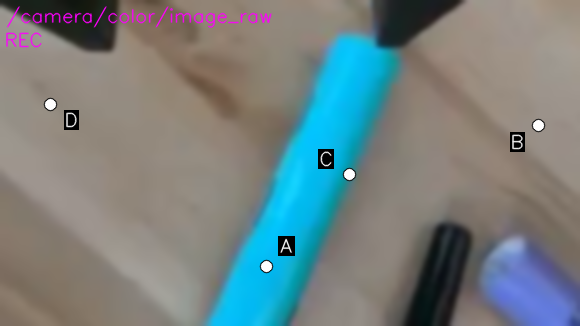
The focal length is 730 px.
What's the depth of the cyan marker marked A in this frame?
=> 0.164 m
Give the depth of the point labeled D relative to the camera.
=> 0.172 m
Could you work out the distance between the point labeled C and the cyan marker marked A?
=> 0.030 m
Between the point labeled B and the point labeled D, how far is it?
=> 0.133 m
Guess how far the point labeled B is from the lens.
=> 0.209 m
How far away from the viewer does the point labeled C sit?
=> 0.175 m
